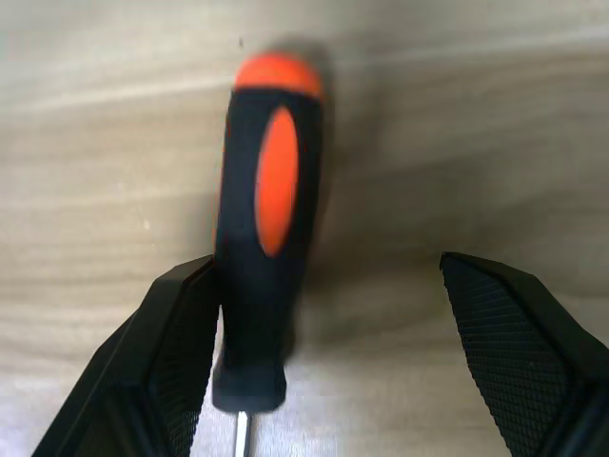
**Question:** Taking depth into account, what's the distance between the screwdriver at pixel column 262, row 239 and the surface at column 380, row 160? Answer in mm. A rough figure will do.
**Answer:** 46

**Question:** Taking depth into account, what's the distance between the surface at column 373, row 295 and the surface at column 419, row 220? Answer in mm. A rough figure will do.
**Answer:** 26

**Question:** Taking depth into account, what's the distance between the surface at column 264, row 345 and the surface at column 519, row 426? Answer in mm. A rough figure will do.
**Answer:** 58

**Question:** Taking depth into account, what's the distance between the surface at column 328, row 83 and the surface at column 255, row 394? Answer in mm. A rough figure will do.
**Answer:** 91

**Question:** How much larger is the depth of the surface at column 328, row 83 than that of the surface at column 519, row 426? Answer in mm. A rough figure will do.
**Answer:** 43

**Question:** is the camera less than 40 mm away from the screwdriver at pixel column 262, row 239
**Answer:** no

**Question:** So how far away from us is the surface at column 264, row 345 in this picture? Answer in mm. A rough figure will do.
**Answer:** 97

